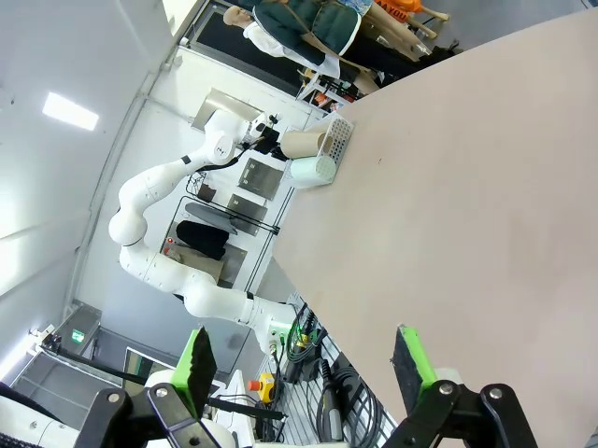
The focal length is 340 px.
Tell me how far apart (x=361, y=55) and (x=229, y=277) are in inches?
129.16

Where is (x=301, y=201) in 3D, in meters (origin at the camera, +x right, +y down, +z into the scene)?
(0.007, -0.121, 1.165)

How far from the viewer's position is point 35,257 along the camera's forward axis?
2608 mm

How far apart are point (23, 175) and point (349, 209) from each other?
2616 mm

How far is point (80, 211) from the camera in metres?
3.39

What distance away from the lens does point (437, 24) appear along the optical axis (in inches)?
99.81

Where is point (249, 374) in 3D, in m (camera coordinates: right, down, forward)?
(-0.570, 1.607, 3.703)

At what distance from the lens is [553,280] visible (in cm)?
25.4

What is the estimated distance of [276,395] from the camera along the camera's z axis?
39.13 inches

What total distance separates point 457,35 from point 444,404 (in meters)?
2.90

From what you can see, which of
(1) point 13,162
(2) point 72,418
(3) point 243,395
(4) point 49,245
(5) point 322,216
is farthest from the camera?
(4) point 49,245

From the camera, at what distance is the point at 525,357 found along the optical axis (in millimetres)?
251

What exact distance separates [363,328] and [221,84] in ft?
14.09

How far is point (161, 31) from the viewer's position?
3.28 m

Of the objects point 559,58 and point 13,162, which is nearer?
point 559,58

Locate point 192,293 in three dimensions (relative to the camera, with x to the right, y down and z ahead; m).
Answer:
(-0.324, 0.175, 0.996)

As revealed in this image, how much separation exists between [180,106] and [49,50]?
7.826ft

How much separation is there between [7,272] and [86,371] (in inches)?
57.83

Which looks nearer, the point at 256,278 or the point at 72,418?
the point at 72,418

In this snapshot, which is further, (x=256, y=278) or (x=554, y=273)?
(x=256, y=278)

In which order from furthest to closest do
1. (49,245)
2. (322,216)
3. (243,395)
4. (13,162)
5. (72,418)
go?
(49,245)
(72,418)
(13,162)
(243,395)
(322,216)

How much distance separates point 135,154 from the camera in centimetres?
397.1

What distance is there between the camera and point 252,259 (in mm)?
4449
